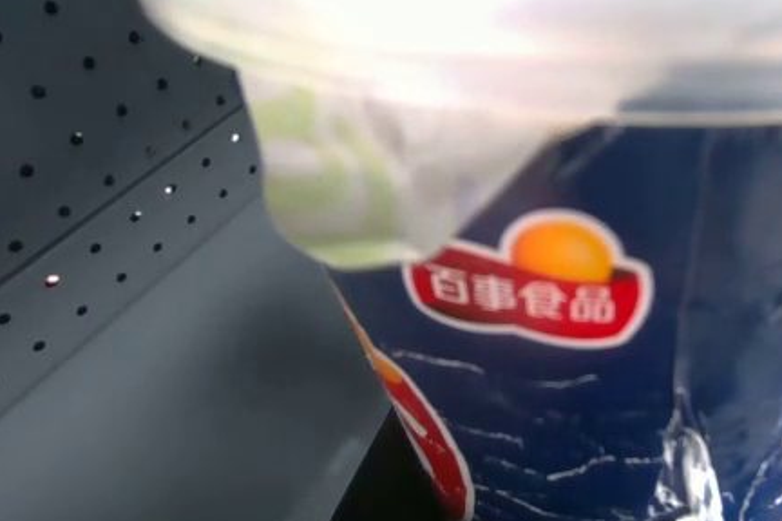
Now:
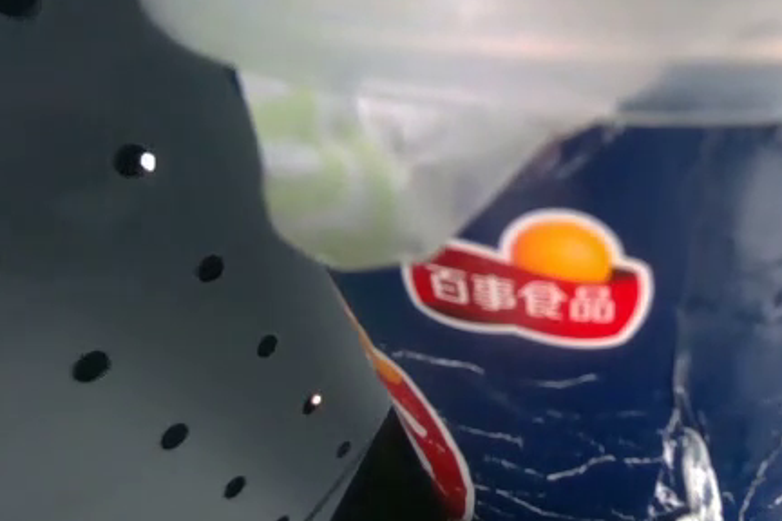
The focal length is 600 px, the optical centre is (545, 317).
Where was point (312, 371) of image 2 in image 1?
[119, 100]
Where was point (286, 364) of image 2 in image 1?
[101, 89]
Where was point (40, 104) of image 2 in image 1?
out of view
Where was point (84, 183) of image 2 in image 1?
out of view
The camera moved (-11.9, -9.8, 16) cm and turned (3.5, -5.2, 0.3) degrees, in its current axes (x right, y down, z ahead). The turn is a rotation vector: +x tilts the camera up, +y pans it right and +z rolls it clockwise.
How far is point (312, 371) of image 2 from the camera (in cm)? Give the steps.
In image 1: (119, 100)
Lens distortion: small
Corrected for the turn = (119, 100) rotated by (-3.5, 5.2, -0.3) degrees = (202, 153)
Disparity in y = 153 - 371 = -218 px
Pixels from centre = 153 - 317 = -164 px
Depth = (focal length * move down - pixels from centre * move ahead) / disparity = (600 * (-9.8) - (-164) * 16) / (-218) = (-5880 - (-2624)) / (-218) = -3256 / (-218) = 14.9 cm
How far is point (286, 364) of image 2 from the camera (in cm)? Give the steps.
In image 1: (101, 89)
Lens distortion: small
Corrected for the turn = (101, 89) rotated by (-3.5, 5.2, -0.3) degrees = (187, 144)
Disparity in y = 144 - 364 = -220 px
Pixels from centre = 144 - 317 = -173 px
Depth = (focal length * move down - pixels from centre * move ahead) / disparity = (600 * (-9.8) - (-173) * 16) / (-220) = (-5880 - (-2768)) / (-220) = -3112 / (-220) = 14.1 cm
